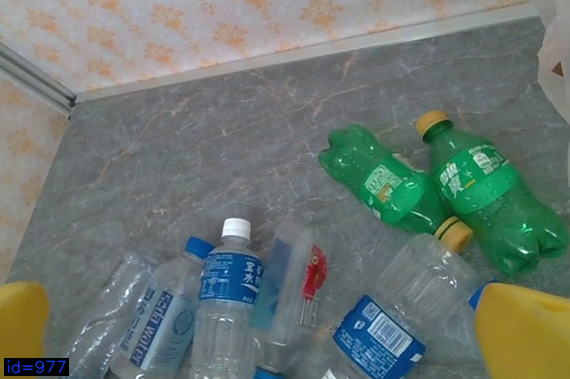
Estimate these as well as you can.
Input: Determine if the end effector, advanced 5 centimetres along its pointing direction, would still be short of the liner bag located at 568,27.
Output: Yep
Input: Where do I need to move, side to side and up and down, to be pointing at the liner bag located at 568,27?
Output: Right by 11.1 centimetres; up by 4.3 centimetres
